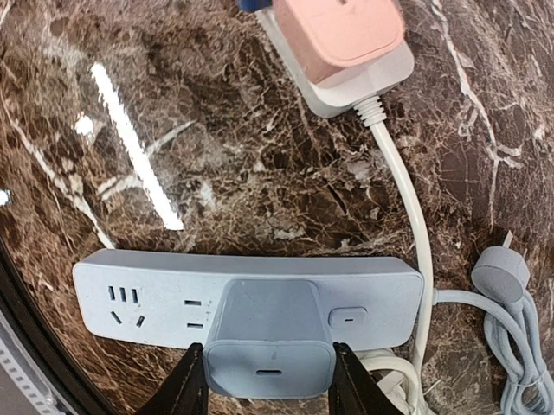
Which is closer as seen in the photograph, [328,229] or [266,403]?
[328,229]

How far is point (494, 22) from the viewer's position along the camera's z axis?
12.5 centimetres

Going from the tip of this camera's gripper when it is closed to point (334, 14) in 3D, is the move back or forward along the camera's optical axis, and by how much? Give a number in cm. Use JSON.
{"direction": "back", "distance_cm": 2.8}

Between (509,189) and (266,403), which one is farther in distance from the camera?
(266,403)

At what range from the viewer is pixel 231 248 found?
15.7 cm

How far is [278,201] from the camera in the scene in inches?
5.97

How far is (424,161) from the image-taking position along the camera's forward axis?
0.474ft

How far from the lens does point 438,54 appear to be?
0.437ft

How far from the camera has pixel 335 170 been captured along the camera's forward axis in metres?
0.148

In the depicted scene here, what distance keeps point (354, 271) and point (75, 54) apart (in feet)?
0.663

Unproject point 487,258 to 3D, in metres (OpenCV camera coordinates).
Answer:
(0.125, 0.029, 0.136)

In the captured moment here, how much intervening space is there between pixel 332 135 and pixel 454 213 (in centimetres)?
8.5

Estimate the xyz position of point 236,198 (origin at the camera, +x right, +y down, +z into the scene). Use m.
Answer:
(-0.017, -0.005, 0.152)

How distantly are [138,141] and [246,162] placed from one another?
6.1 cm

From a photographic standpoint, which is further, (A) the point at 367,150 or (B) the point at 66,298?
(B) the point at 66,298

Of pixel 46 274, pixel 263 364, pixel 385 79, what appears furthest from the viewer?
pixel 46 274

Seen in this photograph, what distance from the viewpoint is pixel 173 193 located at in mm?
153

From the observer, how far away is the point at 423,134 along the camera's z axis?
0.466 feet

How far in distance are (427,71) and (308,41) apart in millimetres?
105

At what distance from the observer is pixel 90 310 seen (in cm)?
12.9

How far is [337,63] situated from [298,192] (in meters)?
0.086

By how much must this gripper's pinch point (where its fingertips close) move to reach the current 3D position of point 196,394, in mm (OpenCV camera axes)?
(-22, 4, -19)

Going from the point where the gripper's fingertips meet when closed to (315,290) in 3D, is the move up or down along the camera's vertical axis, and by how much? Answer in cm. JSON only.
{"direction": "up", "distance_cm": 1.8}

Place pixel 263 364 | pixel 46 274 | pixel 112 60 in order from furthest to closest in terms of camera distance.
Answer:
1. pixel 46 274
2. pixel 112 60
3. pixel 263 364

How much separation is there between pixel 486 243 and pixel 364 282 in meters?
0.098

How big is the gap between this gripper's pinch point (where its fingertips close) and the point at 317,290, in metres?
0.038

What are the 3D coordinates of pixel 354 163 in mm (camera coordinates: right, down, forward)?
(44, -23, 147)
